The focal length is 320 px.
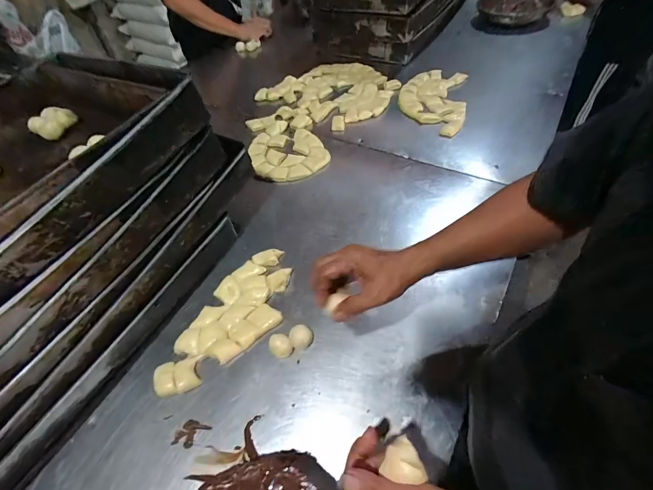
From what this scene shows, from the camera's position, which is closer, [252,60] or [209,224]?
[209,224]

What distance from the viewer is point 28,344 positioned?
14.33 inches

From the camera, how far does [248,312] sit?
0.528 meters

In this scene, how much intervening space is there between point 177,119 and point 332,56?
33.59 inches

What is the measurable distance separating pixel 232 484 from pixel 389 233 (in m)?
0.444

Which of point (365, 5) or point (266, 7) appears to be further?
point (266, 7)

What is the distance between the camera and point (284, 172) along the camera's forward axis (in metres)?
0.718

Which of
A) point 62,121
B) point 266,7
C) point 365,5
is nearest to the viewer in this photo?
point 62,121

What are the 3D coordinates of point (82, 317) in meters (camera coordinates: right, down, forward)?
(-0.309, 0.092, 0.405)

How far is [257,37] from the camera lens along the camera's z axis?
3.770ft

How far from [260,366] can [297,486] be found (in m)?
0.170

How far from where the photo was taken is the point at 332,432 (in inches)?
16.62

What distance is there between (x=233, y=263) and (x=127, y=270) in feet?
0.631

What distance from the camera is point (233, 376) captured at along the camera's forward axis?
18.59 inches

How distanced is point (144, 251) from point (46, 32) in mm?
1712

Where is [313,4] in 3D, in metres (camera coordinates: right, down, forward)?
(-0.038, -0.703, 0.934)

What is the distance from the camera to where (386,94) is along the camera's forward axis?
87.0cm

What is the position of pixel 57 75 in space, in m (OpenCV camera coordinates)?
(-0.436, -0.273, 0.516)

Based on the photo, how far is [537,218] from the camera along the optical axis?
1.156ft

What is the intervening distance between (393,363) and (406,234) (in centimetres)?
24.7

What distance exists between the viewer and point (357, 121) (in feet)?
2.681

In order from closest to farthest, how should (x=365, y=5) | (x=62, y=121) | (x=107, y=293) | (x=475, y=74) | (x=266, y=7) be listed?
(x=107, y=293) < (x=62, y=121) < (x=365, y=5) < (x=475, y=74) < (x=266, y=7)

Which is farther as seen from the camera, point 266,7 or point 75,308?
point 266,7
